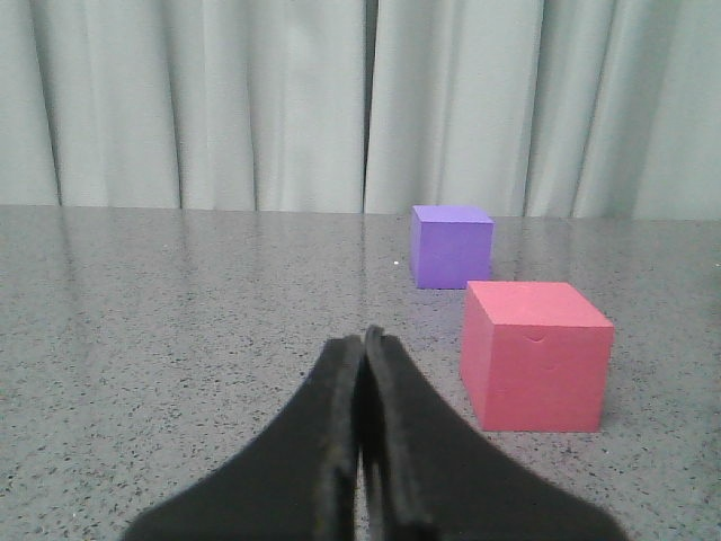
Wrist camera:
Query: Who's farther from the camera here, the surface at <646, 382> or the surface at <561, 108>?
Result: The surface at <561, 108>.
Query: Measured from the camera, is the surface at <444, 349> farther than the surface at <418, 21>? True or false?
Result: False.
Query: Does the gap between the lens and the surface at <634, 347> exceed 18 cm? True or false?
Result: True.
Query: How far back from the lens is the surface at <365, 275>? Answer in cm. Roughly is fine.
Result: 50 cm.
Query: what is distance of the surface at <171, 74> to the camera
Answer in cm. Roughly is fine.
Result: 67 cm.
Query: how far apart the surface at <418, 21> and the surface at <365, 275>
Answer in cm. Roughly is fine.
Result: 33 cm.
